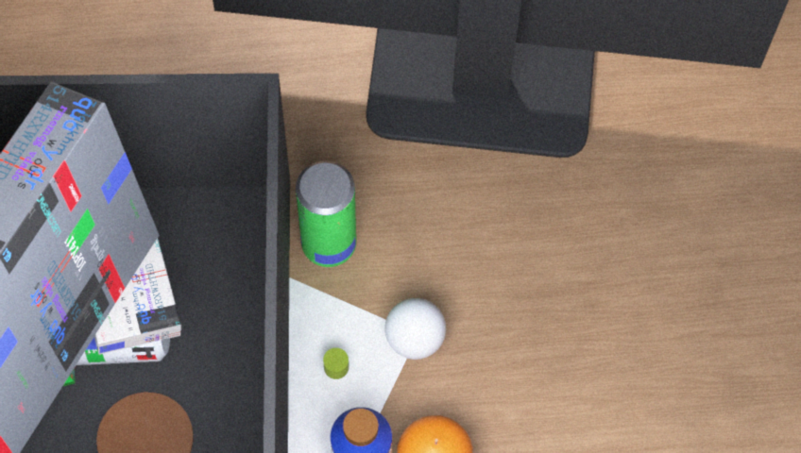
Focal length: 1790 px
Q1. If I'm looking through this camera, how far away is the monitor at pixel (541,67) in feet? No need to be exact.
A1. 6

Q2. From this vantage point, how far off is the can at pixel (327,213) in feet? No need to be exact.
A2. 5

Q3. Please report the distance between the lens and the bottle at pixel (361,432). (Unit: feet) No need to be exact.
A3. 5

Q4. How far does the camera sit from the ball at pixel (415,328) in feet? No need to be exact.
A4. 5

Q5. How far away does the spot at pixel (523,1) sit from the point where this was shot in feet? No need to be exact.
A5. 5

